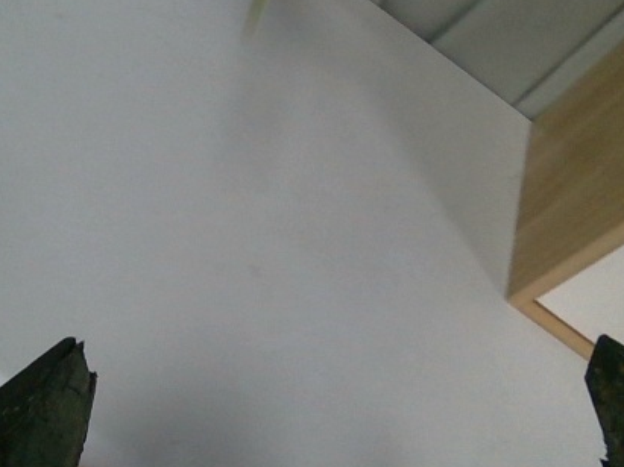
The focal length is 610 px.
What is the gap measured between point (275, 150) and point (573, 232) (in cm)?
19.7

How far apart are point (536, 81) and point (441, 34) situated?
3.97 inches

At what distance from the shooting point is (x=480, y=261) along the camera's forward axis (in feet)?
1.414

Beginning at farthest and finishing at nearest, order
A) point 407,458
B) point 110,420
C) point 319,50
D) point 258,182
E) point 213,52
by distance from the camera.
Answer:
point 319,50
point 213,52
point 258,182
point 407,458
point 110,420

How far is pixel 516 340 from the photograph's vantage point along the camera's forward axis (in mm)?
398

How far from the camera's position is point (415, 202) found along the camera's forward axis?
0.434m

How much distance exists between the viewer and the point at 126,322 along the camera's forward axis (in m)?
0.262

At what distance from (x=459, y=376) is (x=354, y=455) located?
96 millimetres

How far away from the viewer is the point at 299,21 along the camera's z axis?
0.501 metres

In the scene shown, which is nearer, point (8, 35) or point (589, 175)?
point (8, 35)

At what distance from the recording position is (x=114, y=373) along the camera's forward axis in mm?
245

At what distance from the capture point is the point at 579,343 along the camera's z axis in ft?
1.364

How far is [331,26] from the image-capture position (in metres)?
0.524

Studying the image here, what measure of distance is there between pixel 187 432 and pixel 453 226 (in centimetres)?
26.1

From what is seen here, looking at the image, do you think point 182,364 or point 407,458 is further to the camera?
point 407,458

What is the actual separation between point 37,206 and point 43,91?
78 mm

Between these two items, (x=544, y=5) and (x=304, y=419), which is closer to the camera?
(x=304, y=419)

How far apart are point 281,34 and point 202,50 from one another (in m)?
0.089

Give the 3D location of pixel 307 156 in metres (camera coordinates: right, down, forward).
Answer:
(-0.003, -0.050, 0.400)

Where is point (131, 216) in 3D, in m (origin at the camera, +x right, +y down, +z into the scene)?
(-0.090, -0.009, 0.298)

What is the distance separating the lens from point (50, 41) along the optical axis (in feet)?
1.118

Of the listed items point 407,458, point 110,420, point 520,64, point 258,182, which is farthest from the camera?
point 520,64

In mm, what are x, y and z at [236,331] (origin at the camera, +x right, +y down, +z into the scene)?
(-37, 47, 290)
